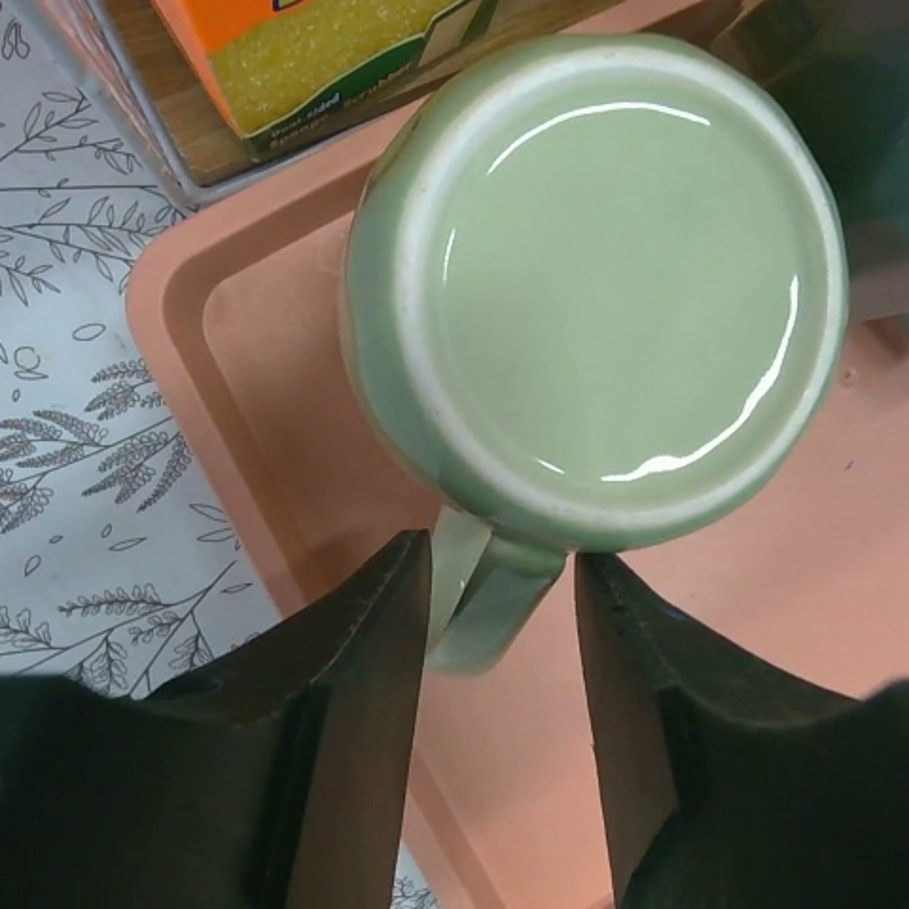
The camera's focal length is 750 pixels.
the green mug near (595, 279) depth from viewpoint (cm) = 11.0
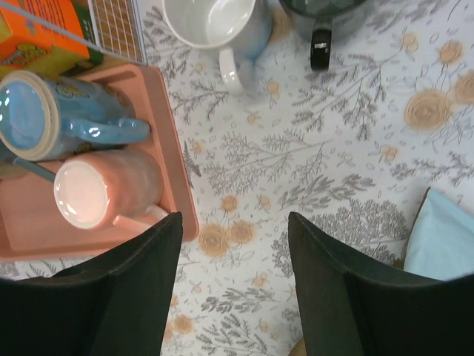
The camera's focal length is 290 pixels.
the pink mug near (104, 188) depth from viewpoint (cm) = 28.7
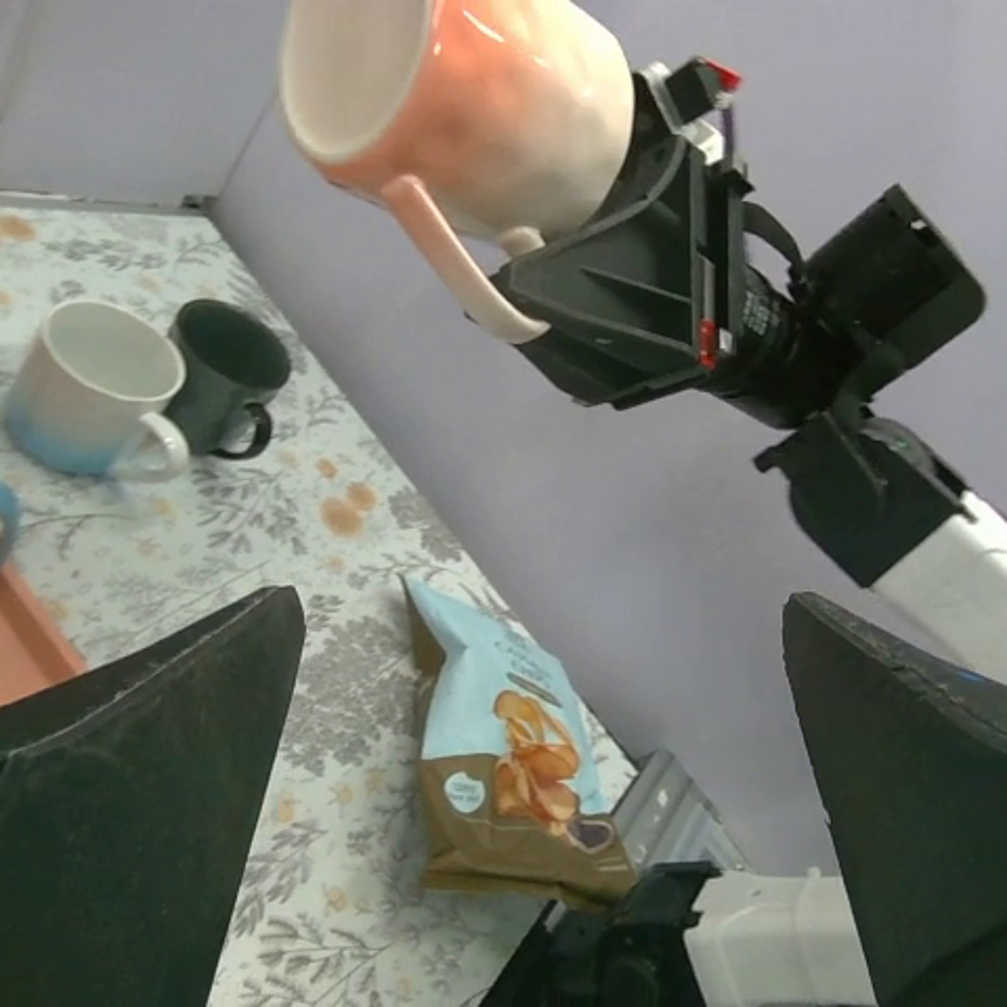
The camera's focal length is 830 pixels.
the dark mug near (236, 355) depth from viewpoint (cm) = 64.1
